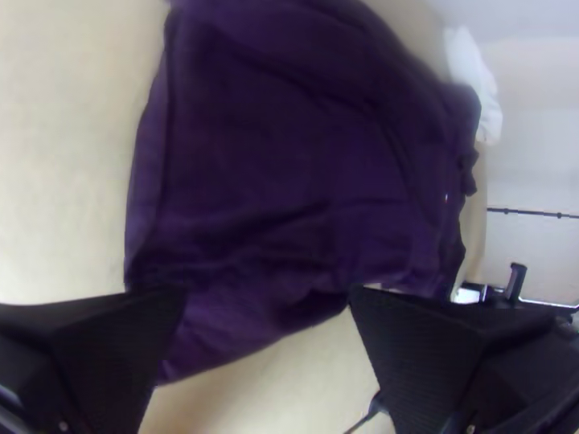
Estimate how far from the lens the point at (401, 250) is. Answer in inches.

8.7 inches.

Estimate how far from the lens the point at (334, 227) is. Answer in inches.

8.2 inches.

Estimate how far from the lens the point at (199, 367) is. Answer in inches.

5.7 inches.

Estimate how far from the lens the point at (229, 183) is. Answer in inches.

6.2 inches.

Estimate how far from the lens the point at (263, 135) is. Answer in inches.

6.8 inches.

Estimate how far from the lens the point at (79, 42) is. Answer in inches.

3.9 inches.

